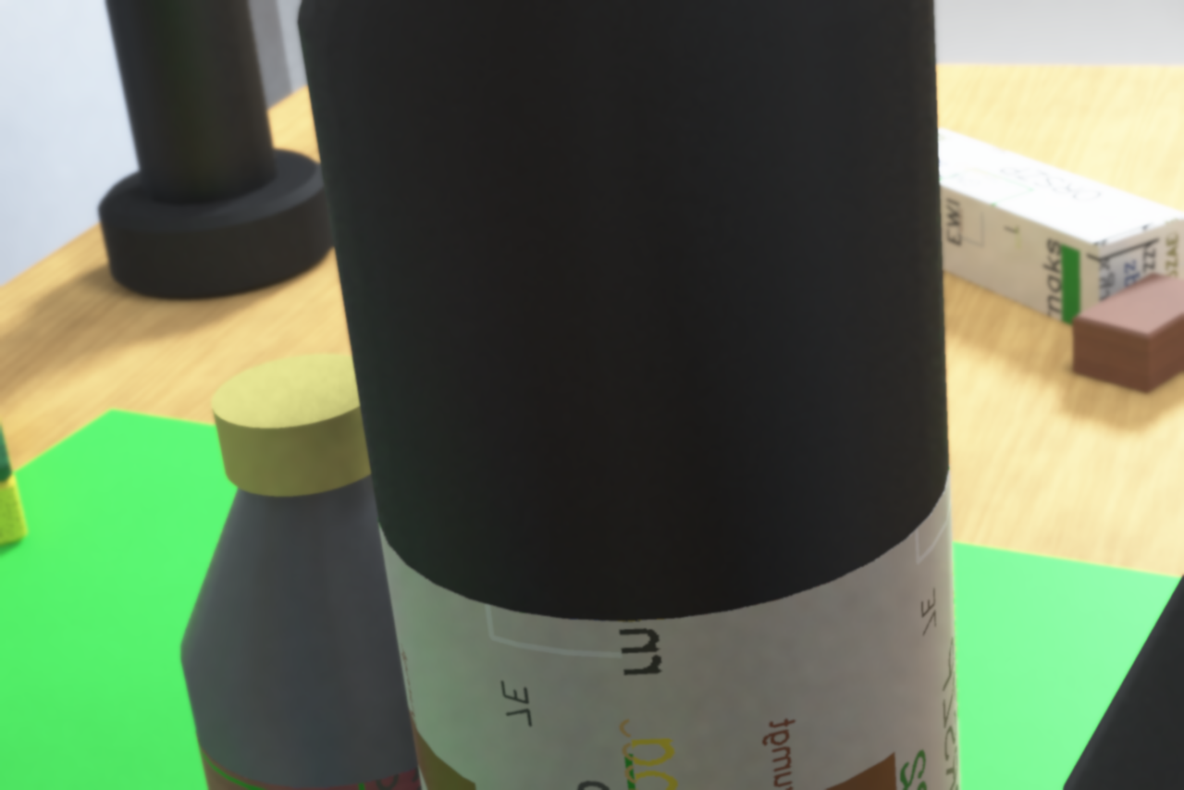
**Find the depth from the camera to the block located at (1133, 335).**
67.1 cm

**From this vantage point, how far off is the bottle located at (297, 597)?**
35.8 cm

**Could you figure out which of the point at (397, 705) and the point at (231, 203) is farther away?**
the point at (231, 203)

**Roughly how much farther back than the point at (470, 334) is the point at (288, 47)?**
208.6 cm

